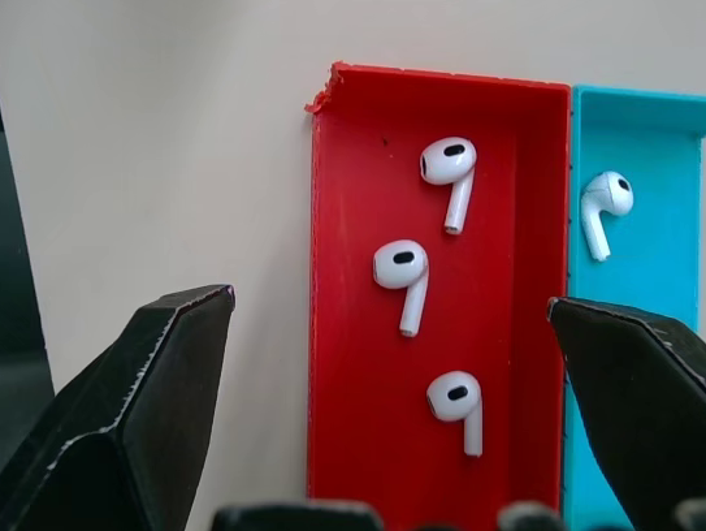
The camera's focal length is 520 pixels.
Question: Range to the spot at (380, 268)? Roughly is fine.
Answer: approx. 17 centimeters

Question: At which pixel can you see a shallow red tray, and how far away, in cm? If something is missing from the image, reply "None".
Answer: (336, 354), 17 centimeters

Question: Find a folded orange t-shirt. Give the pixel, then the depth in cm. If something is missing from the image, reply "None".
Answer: None

